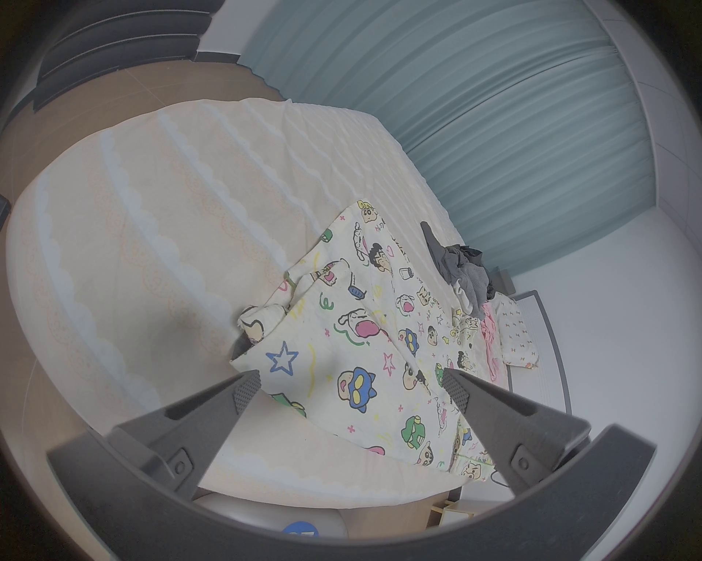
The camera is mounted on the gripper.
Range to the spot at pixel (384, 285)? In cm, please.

28.0

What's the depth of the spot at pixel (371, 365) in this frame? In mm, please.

184

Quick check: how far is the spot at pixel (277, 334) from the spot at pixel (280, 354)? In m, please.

0.014

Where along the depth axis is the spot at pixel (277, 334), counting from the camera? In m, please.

0.124

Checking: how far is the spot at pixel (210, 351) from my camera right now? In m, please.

0.105

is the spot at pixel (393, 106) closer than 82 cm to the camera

no

